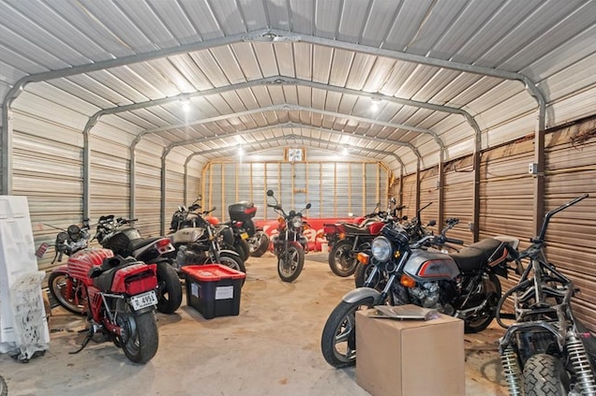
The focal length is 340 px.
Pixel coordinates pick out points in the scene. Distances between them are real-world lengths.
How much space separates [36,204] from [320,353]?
3644 millimetres

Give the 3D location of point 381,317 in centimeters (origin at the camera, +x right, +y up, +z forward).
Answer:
(54, -78, 218)

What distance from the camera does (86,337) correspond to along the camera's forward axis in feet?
9.59

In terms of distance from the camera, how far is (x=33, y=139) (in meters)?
3.93

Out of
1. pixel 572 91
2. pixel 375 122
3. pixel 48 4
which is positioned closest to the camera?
pixel 48 4

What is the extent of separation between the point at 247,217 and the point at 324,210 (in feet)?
12.4

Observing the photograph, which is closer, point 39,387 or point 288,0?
point 39,387

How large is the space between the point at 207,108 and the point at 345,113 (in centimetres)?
250

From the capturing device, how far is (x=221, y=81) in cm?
468

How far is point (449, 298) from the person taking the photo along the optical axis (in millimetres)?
2907

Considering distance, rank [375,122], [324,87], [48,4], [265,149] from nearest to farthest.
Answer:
[48,4] → [324,87] → [375,122] → [265,149]

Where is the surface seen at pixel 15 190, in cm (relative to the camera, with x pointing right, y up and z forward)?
(-308, 8, 367)

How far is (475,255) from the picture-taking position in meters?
2.99

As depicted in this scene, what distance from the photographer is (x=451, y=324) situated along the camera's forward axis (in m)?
2.09

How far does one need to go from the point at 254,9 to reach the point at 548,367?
330 cm

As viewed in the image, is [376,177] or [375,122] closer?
[375,122]

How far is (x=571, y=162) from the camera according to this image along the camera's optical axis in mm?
3142

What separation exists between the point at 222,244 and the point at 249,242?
2116 mm

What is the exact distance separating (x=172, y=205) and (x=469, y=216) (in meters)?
6.34

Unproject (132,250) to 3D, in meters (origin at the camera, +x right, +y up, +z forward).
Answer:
(-1.75, -0.56, 3.57)

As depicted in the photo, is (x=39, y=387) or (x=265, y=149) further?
(x=265, y=149)

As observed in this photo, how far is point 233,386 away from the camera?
2.31 meters

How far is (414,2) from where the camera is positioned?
2.63 metres
